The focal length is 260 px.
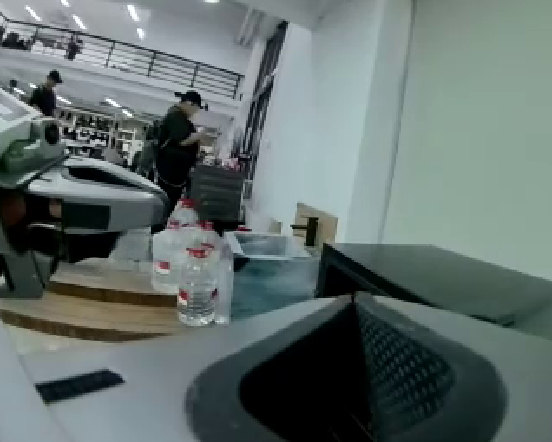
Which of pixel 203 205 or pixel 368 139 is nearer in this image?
pixel 368 139

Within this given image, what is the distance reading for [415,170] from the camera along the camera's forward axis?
1068 millimetres

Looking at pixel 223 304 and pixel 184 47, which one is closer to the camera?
pixel 223 304

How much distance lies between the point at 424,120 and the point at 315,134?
828mm

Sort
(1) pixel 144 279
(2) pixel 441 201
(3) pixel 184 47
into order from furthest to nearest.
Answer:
(3) pixel 184 47 > (1) pixel 144 279 > (2) pixel 441 201

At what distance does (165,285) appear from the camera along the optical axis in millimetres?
1894

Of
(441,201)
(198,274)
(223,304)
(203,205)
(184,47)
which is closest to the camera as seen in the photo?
(441,201)

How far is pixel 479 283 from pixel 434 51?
1179 mm

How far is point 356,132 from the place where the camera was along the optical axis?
1218 mm

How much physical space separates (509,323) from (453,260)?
0.300m

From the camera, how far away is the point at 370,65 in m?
1.127

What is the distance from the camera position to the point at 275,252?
1.611 metres

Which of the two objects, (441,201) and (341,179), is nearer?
(441,201)

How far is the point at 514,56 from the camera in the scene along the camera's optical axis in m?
0.548

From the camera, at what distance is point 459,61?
2.601 ft

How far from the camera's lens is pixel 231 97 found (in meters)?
6.375

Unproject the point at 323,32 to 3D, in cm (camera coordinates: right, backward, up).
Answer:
(31.0, -178.7, 154.7)

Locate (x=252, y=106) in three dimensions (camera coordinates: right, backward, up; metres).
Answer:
(-0.654, -5.954, 2.653)

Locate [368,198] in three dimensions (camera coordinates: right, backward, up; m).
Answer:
(0.453, -1.241, 0.103)

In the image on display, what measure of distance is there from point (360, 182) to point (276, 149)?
1.473 meters

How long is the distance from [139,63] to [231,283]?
23.068ft

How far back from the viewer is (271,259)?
3.870 ft

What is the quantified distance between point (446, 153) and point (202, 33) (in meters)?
7.171
